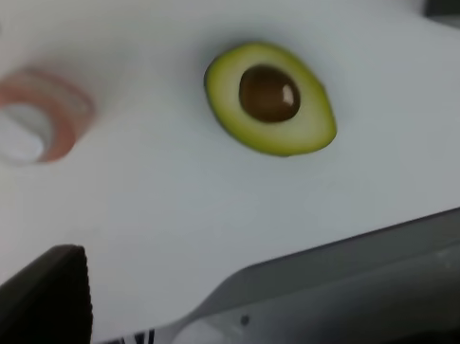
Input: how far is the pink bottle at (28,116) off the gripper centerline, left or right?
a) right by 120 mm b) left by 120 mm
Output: b
